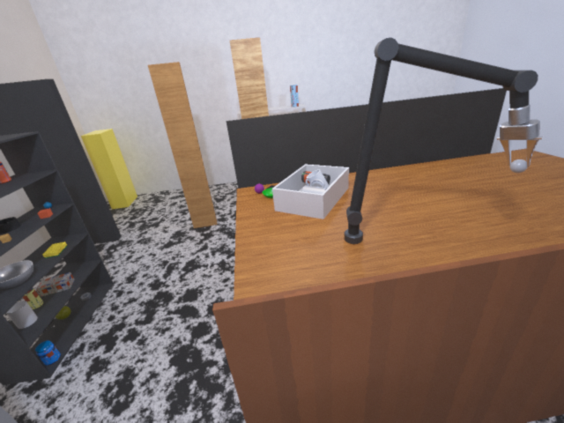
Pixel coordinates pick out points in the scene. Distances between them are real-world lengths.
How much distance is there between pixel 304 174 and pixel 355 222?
560mm

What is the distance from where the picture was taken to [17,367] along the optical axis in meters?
1.362

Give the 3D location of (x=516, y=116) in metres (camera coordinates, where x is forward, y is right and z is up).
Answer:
(0.780, 0.678, 0.274)

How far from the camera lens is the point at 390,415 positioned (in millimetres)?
886

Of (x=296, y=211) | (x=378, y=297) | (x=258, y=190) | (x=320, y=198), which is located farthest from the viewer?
(x=258, y=190)

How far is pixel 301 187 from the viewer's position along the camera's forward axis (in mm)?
1573

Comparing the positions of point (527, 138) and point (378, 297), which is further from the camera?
point (527, 138)

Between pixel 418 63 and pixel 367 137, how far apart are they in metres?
0.231

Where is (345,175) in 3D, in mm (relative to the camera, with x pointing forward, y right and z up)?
(1427, 333, 188)

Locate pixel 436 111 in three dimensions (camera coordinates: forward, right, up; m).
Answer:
(1.910, 1.093, 0.707)

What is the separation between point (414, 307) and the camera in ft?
2.190

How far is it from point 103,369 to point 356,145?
6.695 feet

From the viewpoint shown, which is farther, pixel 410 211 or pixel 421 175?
pixel 421 175

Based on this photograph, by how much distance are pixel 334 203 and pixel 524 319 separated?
2.612 ft

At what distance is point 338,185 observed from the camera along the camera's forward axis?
1359mm

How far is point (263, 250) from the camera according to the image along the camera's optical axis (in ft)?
3.476

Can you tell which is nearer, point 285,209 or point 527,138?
point 527,138

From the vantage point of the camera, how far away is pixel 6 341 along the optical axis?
127.8 centimetres

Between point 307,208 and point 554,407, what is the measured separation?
121.6 centimetres

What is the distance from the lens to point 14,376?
138.8 cm

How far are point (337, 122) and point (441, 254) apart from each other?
119.5 cm

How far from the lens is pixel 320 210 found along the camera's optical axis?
4.009 feet

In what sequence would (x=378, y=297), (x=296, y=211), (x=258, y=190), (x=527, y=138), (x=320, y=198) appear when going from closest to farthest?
(x=378, y=297), (x=527, y=138), (x=320, y=198), (x=296, y=211), (x=258, y=190)
